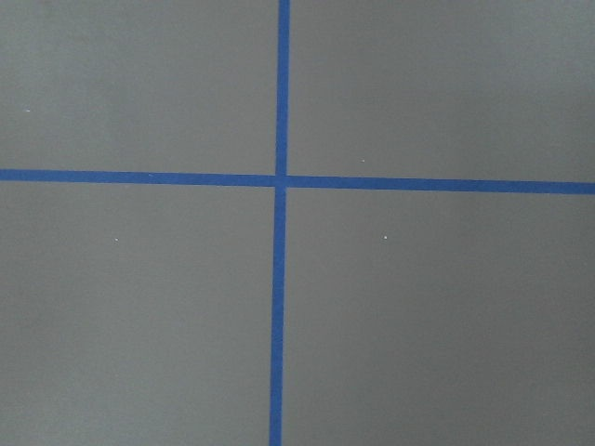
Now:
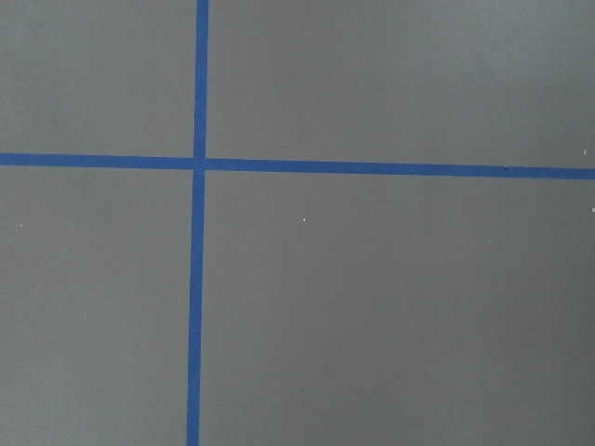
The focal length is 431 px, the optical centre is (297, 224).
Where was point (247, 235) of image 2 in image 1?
[328, 252]
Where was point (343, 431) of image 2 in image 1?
out of view
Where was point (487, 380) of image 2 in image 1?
out of view
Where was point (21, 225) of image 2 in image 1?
[115, 239]
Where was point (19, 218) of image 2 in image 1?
[113, 233]
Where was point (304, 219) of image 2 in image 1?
[385, 236]
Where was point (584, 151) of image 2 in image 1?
out of view
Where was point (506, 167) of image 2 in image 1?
out of view
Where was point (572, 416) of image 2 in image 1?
out of view
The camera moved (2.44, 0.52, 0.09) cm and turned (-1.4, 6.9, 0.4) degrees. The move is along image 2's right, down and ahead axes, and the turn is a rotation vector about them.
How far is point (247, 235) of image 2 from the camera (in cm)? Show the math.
Same point in image 1: (328, 252)
Lens distortion: small
Corrected for the turn = (328, 252) rotated by (1.4, -6.9, -0.4) degrees = (276, 241)
Parallax in x = 276 - 247 = 29 px
Pixels from centre = 276 - 297 = -21 px
Depth = (focal length * move right - pixels from centre * move ahead) / parallax = (431 * 2.44 - (-21) * 0.09) / 29 = (1051.64 - (-1.89)) / 29 = 1053.53 / 29 = 36.3 cm
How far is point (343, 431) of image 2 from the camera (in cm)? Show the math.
Same point in image 1: out of view, so can't triangulate
Estimated depth: about 36.8 cm
